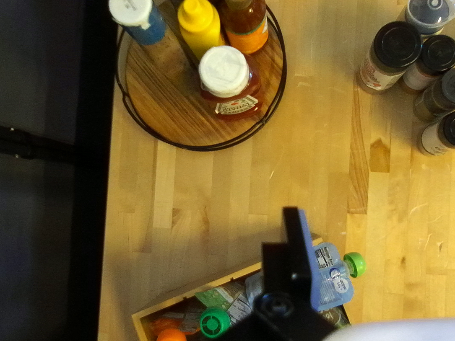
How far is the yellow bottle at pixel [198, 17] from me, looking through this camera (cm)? 48.2
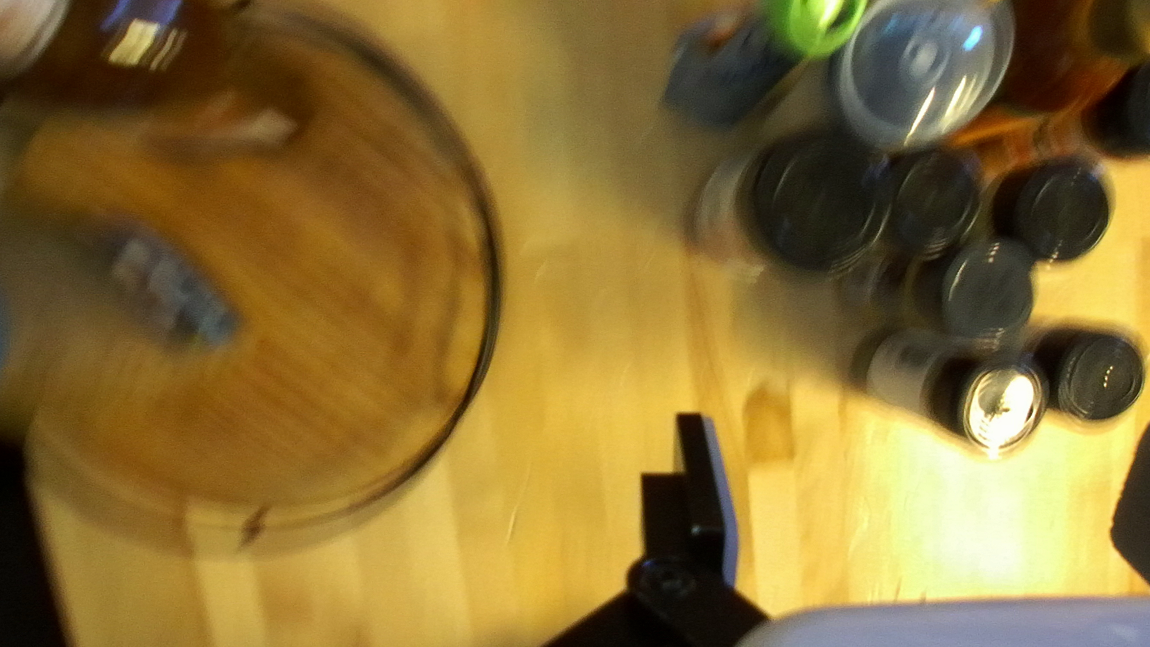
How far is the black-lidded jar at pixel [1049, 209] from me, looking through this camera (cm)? 30.7
